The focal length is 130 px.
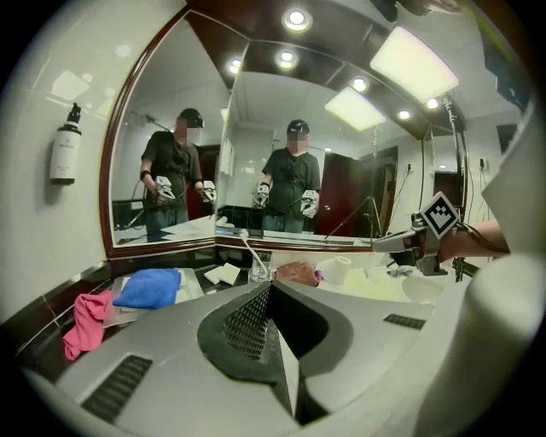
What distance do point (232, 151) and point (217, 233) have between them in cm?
133.2

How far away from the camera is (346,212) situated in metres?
1.98

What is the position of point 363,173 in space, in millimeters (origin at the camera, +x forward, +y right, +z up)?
(1896, 1629, 747)

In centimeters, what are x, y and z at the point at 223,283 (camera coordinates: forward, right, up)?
(40.8, -16.3, -23.8)

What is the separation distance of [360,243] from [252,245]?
567mm

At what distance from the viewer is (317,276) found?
445mm

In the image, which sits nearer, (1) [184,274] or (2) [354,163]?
(1) [184,274]

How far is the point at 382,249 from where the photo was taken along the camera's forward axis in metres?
0.22

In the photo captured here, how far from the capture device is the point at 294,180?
1098 millimetres

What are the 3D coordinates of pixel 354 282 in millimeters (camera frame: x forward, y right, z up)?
(467, 372, -293)

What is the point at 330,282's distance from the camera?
47.5 cm

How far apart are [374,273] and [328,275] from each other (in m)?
0.32

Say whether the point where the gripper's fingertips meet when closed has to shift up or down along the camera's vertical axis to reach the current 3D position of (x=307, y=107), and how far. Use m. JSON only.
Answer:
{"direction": "up", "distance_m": 1.287}

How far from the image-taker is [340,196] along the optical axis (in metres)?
1.93

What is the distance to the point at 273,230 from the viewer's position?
1180 mm

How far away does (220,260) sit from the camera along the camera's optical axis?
51.2 centimetres

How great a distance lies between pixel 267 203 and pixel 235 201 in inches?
36.25

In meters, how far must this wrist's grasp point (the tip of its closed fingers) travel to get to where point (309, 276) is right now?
0.39

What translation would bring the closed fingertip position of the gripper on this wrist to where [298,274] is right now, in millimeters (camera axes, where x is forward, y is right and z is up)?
(354, 102, -170)

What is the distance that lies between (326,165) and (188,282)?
214.0 centimetres

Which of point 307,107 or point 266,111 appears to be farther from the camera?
point 266,111

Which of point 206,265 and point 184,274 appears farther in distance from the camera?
point 206,265

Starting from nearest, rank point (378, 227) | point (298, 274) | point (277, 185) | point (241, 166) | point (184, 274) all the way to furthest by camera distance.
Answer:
point (184, 274) → point (298, 274) → point (378, 227) → point (277, 185) → point (241, 166)

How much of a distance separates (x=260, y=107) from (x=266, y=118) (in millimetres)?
242

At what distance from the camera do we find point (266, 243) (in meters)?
0.51

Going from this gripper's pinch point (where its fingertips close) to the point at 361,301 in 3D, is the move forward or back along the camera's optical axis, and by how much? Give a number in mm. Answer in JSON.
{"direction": "back", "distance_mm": 54}

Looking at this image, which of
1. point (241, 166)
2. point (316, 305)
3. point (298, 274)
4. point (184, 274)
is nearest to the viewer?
point (316, 305)
